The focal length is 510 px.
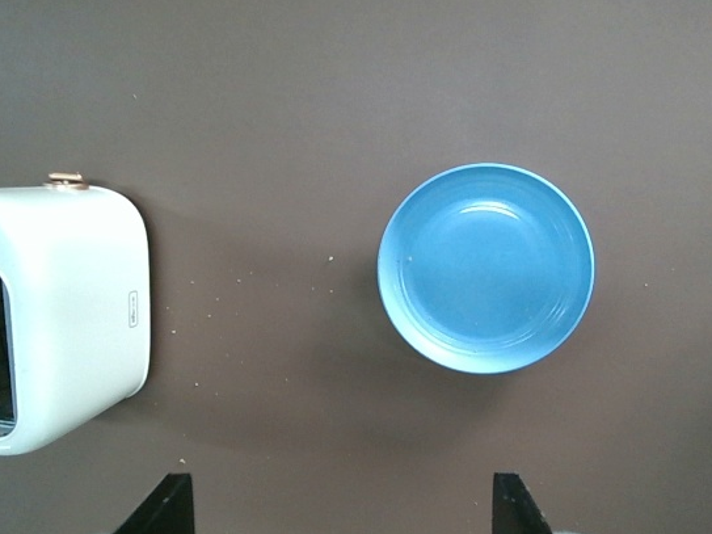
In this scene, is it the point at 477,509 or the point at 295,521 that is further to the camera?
the point at 295,521

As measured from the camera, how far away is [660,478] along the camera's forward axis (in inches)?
19.23

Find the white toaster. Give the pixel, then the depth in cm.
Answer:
[46, 316], 41.4 cm

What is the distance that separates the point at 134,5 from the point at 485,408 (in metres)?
0.532

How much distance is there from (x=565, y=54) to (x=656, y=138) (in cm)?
10.9

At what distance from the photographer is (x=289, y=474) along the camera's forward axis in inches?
22.36

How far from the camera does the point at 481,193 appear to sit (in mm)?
469

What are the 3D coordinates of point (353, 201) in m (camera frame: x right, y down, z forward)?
(-0.002, -0.064, 0.504)

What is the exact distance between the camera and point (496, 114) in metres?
0.466

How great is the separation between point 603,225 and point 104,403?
1.676 ft

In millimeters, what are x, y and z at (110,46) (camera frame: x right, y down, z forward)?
(-245, -220, 527)

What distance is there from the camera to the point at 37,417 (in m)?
0.422

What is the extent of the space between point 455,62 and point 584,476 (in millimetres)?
429

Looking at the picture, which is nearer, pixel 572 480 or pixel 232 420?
pixel 572 480

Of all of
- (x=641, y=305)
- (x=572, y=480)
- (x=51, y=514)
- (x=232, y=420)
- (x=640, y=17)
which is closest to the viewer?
(x=640, y=17)

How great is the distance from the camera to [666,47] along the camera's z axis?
43.1cm

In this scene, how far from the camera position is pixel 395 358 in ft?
1.712

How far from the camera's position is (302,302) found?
532 mm
